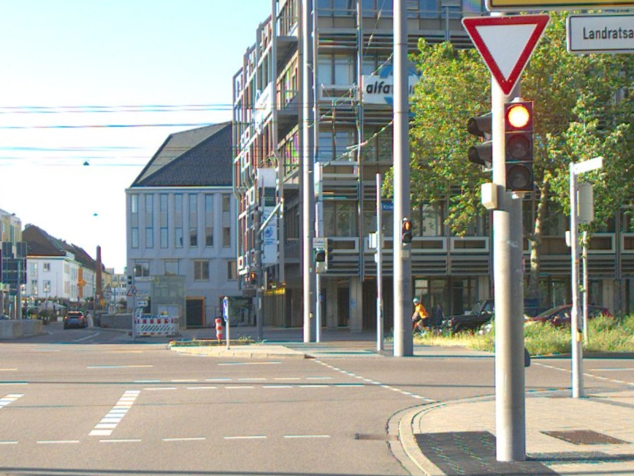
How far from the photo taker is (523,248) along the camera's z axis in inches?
2678

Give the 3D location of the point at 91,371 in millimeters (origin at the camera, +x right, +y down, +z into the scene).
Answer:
(-4760, 2678, 24631)

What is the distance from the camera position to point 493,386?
21.1 m

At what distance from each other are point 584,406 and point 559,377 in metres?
7.01

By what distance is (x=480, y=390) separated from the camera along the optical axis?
20.4 m

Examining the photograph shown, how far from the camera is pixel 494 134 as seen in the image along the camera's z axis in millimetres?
58603

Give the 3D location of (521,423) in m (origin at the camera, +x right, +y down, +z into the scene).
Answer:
(2.49, 2.15, 14.39)

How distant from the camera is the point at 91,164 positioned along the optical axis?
36761mm

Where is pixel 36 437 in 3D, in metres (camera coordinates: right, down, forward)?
(-3.12, 2.11, 12.92)

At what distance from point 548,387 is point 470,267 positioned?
4668 centimetres

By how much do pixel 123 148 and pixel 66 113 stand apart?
187 cm

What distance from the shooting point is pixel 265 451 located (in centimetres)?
1182

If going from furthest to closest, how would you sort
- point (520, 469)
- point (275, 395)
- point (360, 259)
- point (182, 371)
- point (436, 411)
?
point (360, 259), point (182, 371), point (275, 395), point (436, 411), point (520, 469)

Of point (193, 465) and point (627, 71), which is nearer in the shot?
point (193, 465)

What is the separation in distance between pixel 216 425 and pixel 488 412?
12.6 feet

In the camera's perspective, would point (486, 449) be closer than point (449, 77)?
Yes

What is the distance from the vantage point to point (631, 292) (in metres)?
75.4

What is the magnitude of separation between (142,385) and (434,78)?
4311 cm

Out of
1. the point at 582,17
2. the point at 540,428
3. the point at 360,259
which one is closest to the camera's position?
the point at 582,17

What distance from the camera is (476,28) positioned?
451 inches

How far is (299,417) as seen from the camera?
601 inches

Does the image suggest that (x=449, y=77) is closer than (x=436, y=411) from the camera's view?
No

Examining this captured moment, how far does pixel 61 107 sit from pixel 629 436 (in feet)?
78.2
